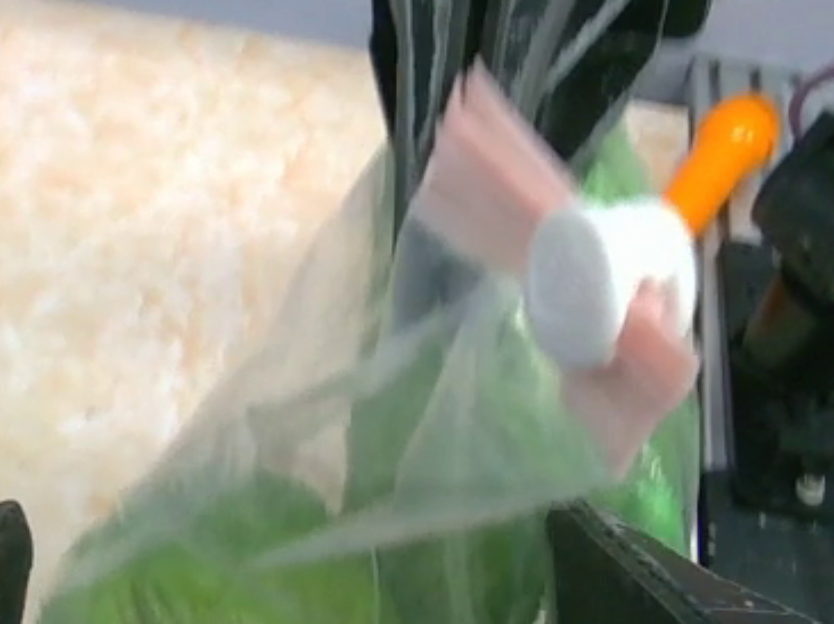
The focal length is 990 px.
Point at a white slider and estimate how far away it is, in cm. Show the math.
Position in the image: (609, 249)
Opposite edges: (526, 289), (696, 278)
Span in the image = √((696 − 526)² + (289 − 278)²) = 170 px
Physical span ≈ 1.5 cm
Distance = focal length × physical span ÷ span in the image = 990 × 1.5 ÷ 170 = 8.7 cm
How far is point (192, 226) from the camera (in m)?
0.596
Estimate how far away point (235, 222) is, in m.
0.600
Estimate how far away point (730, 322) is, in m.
0.546
